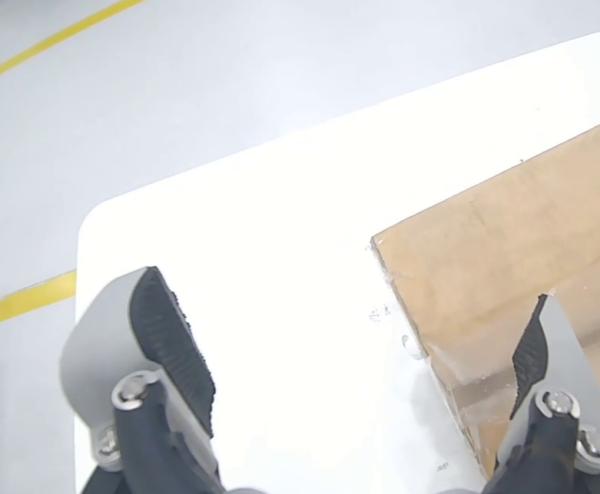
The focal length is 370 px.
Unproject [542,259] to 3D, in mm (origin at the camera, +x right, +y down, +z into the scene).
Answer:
(152, 7, 210)

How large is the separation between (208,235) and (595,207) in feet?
1.427

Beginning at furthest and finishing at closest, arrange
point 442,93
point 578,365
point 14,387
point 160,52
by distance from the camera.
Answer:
point 160,52 > point 14,387 > point 442,93 > point 578,365

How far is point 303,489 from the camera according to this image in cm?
35.7

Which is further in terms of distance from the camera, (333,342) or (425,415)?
(333,342)

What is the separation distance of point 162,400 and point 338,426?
1.099 feet

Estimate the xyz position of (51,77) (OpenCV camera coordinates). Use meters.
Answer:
(-1.190, -0.812, 1.945)

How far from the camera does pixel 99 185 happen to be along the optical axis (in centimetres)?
155.6

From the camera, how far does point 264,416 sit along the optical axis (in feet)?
1.311

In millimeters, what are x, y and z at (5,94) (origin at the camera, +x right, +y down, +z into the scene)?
(-1476, -764, 2029)

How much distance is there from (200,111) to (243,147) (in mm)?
282

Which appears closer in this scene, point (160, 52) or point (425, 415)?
point (425, 415)

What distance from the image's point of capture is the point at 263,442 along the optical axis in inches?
15.31

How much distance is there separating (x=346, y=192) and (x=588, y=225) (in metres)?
0.295

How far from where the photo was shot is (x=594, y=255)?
200 mm

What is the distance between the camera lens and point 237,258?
48.7 cm

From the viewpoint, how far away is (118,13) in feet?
6.455

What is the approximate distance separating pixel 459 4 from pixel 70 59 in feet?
5.905

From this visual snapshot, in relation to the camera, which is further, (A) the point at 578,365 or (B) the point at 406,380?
(B) the point at 406,380

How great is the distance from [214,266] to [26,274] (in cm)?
138.7

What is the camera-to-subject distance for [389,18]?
1403 mm

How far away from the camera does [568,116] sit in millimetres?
406

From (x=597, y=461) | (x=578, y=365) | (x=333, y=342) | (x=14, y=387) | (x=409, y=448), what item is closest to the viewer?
(x=597, y=461)
